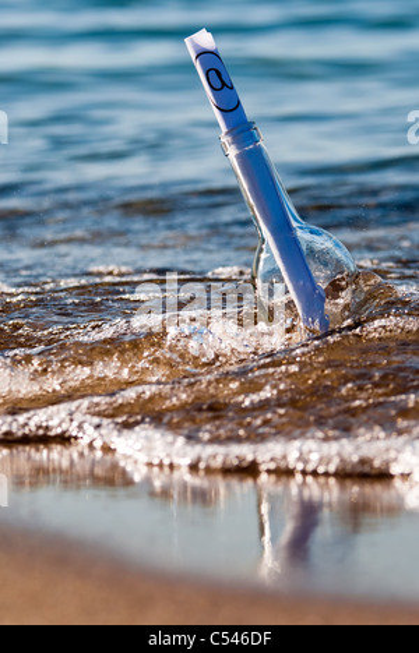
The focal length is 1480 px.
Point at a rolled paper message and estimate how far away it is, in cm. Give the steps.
Location: (259, 180)
Opposite edges: (197, 32), (323, 331)
Size in the image = sqrt((323 - 197)^2 + (331 - 32)^2) = 324 px
Real size: about 22.6 cm
Depth = focal length * real size / size in the image = 1480 * 22.6 / 324 = 103.2 cm
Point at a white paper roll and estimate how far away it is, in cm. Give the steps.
Location: (217, 81)
Opposite edges: (196, 34), (235, 126)
Size in the image = sqrt((235 - 196)^2 + (126 - 34)^2) = 100 px
Real size: about 6.9 cm
Depth = focal length * real size / size in the image = 1480 * 6.9 / 100 = 102.1 cm
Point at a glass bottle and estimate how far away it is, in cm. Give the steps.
Location: (282, 212)
Opposite edges: (232, 131), (335, 324)
Size in the image = sqrt((335 - 232)^2 + (324 - 131)^2) = 219 px
Real size: about 16.2 cm
Depth = focal length * real size / size in the image = 1480 * 16.2 / 219 = 109.5 cm
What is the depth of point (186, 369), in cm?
116.5
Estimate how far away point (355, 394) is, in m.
1.064
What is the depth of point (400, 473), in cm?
95.9
